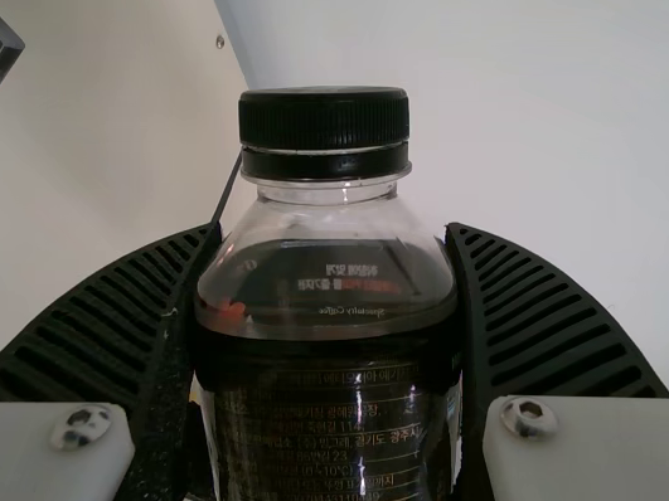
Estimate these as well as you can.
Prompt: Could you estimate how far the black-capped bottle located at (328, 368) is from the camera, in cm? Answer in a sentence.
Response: From the lens, the black-capped bottle located at (328, 368) is about 8.9cm away.

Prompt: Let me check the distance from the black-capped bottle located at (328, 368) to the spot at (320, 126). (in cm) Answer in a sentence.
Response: Measured point to point, the black-capped bottle located at (328, 368) and the spot at (320, 126) are 4.5cm apart.

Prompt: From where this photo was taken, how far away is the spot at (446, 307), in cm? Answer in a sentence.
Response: The photo places the spot at (446, 307) at a depth of 9.7cm.

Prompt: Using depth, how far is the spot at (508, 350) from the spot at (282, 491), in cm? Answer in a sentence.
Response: The direct distance between the spot at (508, 350) and the spot at (282, 491) works out to 5.0cm.

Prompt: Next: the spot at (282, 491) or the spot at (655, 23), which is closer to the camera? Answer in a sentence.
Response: Measured from the camera, the closer of the spot at (282, 491) and the spot at (655, 23) is the spot at (282, 491).

